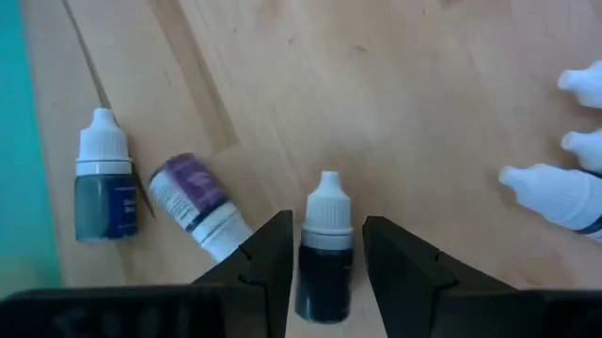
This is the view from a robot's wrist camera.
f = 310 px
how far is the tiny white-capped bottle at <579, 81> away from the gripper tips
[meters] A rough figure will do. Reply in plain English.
The tiny white-capped bottle at <579, 81> sits 0.09 m from the gripper's fingertips.
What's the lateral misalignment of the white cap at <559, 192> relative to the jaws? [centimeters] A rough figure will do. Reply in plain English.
The lateral move that lines the hand up with the white cap at <559, 192> is 7 cm right.
